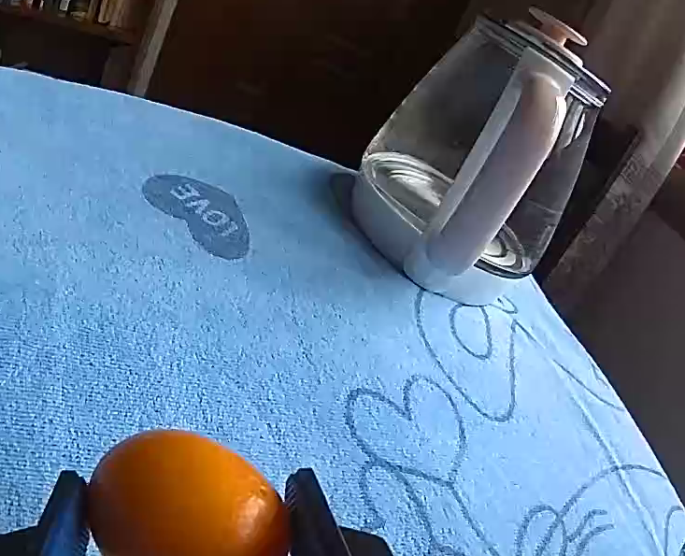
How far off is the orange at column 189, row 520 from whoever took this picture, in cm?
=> ~9.3 centimetres.
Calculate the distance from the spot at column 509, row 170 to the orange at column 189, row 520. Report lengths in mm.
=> ~255 millimetres.
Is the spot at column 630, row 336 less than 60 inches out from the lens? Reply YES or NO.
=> YES.
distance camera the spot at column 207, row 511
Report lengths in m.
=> ~0.095 metres.
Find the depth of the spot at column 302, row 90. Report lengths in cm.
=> ~175.1 centimetres.
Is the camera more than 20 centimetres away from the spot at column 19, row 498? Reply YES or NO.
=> NO.
